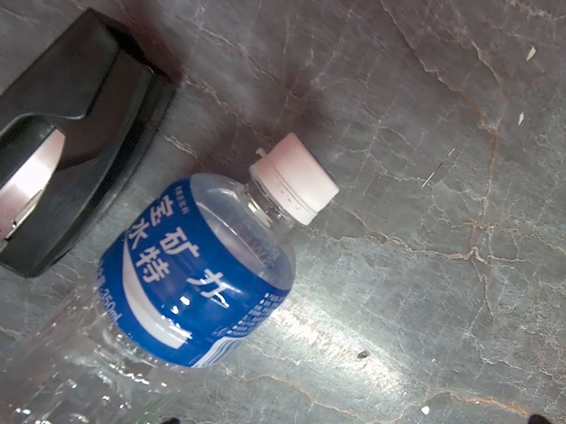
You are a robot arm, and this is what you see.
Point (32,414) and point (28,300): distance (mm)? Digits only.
74
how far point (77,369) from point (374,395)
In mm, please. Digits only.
160
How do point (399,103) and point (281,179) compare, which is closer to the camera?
point (281,179)
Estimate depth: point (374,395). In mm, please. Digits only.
209
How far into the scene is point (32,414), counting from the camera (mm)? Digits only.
141
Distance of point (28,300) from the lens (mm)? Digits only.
200
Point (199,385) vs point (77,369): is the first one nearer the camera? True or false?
false
